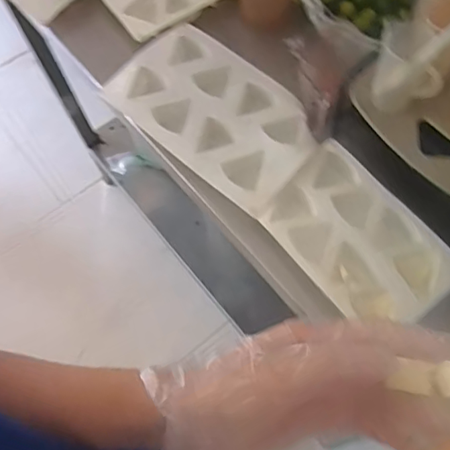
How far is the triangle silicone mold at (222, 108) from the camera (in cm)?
67.2
